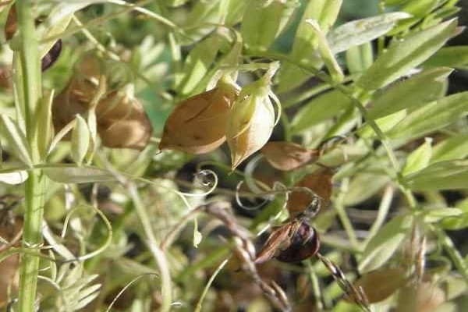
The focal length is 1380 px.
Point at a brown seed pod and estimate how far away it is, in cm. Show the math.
Position in the image: (200, 121)
Edges: (161, 149), (235, 88)
Span in the image = √((235 - 161)² + (149 - 88)²) = 96 px
Physical span ≈ 1.3 cm
Distance from the camera = focal length · physical span / span in the image = 1380 · 1.3 / 96 = 18.7 cm
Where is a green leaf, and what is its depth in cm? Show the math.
Position in the image: (406, 55)
Edges: (359, 86), (456, 22)
Span in the image = √((456 - 359)² + (86 - 22)²) = 116 px
Physical span ≈ 1.6 cm
Distance from the camera = focal length · physical span / span in the image = 1380 · 1.6 / 116 = 19.0 cm
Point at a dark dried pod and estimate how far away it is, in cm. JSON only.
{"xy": [301, 244], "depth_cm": 19.0}
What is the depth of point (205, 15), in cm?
21.5
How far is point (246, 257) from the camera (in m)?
0.176
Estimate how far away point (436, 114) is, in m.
0.199
